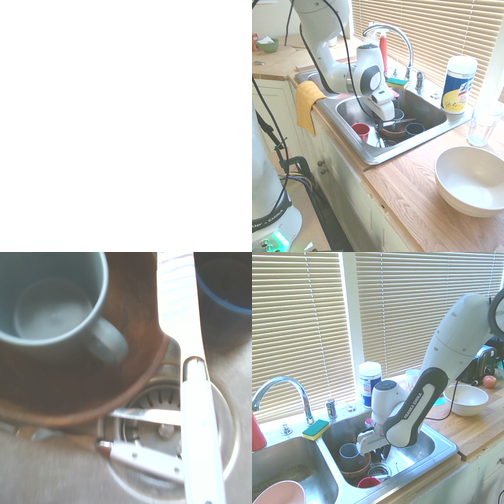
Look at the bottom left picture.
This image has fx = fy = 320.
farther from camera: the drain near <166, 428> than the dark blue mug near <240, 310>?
Yes.
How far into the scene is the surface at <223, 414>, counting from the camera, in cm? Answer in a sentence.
The surface at <223, 414> lies at roughly 27.6 cm from the camera.
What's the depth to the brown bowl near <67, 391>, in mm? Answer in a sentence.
From the viewpoint of this photo, the brown bowl near <67, 391> is 270 mm away.
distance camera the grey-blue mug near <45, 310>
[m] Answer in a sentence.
The distance between the lens and the grey-blue mug near <45, 310> is 0.266 m.
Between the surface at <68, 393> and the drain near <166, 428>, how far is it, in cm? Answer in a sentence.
The actual distance between the drain near <166, 428> and the surface at <68, 393> is close to 9.0 cm.
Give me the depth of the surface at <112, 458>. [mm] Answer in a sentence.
The z-distance from the camera to the surface at <112, 458> is 257 mm.
